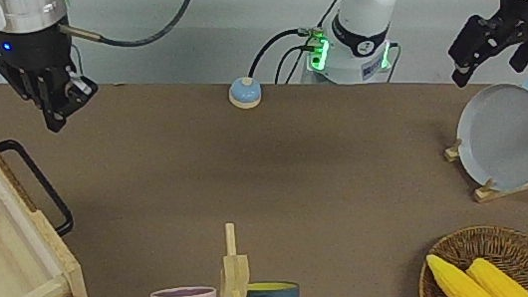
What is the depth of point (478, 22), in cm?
70.3
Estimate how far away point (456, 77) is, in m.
0.78
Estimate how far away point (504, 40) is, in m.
0.72
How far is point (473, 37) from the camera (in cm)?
70.9
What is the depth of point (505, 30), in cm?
71.0
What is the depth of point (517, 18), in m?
0.69
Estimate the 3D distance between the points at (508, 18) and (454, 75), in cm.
9.8
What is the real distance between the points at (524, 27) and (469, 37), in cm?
6.5
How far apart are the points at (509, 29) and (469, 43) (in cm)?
4.7
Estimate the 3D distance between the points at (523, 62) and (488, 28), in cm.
12.5
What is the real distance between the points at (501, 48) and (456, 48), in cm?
5.0
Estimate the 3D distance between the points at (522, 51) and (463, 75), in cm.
9.7
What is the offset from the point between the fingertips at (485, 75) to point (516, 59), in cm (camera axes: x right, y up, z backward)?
4.2, 2.1, -0.2
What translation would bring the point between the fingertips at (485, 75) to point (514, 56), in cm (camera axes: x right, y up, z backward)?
3.9, 2.6, -0.3
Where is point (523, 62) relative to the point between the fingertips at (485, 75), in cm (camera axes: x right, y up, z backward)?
4.5, 1.5, 0.8
